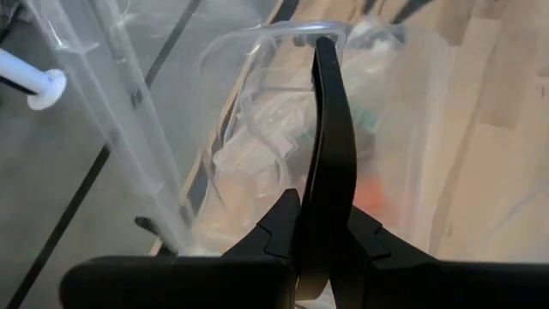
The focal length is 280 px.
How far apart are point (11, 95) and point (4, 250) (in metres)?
1.041

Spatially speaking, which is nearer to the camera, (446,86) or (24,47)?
(446,86)

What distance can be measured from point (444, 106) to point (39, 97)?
218.6 centimetres

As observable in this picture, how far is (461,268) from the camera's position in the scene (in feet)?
0.111

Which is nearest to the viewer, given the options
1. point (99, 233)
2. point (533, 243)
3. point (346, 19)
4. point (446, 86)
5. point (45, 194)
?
point (533, 243)

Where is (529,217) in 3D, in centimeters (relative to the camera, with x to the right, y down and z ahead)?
(28.3, 6.7, 30.7)

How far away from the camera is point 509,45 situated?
38.0cm

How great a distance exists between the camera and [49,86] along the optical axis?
1.722 meters

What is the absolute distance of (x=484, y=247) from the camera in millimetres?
309

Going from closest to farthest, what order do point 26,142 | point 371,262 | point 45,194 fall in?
point 371,262
point 45,194
point 26,142

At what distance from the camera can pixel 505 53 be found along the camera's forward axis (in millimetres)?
378

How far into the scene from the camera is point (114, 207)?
128.2cm

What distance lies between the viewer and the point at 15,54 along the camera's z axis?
2.053m

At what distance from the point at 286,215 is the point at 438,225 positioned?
320mm

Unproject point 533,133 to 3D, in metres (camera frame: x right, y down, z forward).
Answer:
(0.314, -0.029, 0.336)

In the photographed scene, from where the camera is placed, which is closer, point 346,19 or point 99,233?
point 346,19

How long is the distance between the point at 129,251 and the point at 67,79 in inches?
48.57

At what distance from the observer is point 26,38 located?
210.1 cm

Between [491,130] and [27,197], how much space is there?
1.933m

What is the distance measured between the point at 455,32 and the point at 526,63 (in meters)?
0.100

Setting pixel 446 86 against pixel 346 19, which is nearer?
pixel 446 86

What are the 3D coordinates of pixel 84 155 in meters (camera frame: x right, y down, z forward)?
(-1.009, -0.009, 1.440)

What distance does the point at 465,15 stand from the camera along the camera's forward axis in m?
0.413
